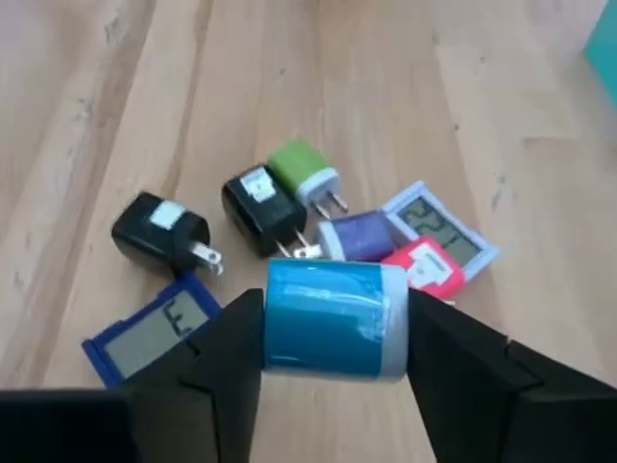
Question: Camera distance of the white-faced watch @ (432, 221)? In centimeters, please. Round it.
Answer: 24

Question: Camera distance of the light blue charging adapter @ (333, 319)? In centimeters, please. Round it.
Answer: 10

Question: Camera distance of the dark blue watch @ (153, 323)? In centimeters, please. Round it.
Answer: 20

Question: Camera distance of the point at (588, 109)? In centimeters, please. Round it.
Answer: 32

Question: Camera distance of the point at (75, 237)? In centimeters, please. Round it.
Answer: 23

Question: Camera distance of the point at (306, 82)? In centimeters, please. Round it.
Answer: 31

